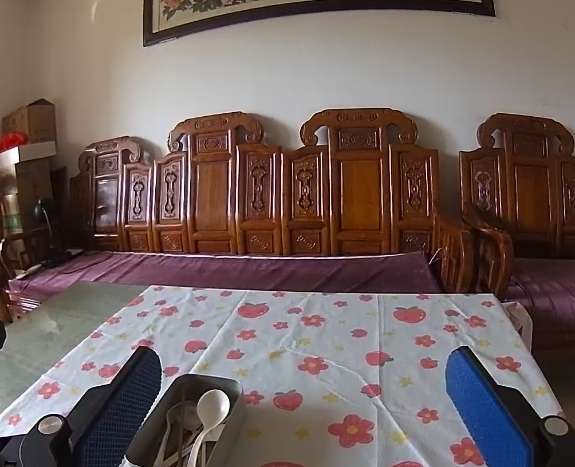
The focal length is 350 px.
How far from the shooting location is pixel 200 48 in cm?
162.1

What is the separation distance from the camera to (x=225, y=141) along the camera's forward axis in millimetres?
1670

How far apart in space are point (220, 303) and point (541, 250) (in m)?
1.388

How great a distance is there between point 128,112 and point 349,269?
1.506 metres

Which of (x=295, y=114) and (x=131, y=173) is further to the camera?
(x=131, y=173)

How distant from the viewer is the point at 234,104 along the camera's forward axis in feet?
5.443

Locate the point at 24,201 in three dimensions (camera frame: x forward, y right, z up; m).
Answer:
(1.698, -1.589, 0.216)

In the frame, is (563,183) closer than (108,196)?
Yes

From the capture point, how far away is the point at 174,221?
1763 millimetres

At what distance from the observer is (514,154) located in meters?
1.329

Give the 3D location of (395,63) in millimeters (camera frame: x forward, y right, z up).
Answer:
(1430, 482, 784)

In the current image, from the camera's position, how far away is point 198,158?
5.631 ft

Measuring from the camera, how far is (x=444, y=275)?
46.50 inches

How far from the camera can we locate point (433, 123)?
1.454 metres

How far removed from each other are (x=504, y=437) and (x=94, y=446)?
0.329ft

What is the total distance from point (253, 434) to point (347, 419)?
0.148 metres

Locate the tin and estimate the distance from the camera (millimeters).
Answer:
[185, 443], 448 millimeters

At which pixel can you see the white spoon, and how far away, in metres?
[208,417], 0.476 metres

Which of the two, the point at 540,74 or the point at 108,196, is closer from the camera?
the point at 540,74
